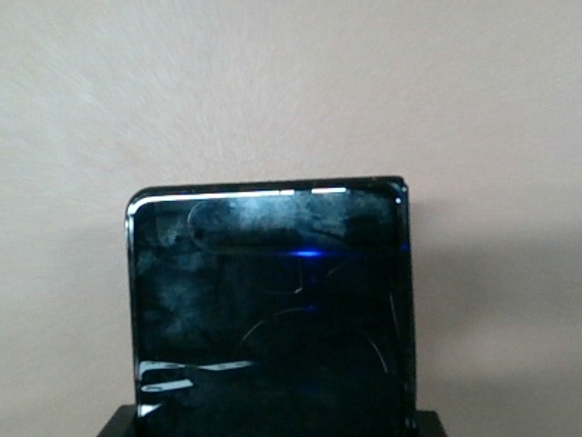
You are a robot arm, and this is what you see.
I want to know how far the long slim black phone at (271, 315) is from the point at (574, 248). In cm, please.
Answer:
~11.6 cm
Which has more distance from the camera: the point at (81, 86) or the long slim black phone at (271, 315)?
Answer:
the point at (81, 86)
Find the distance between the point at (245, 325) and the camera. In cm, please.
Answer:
~15.2 cm
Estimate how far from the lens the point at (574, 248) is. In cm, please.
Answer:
~19.2 cm
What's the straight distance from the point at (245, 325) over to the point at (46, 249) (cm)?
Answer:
~9.0 cm
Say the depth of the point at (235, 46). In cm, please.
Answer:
~19.3 cm
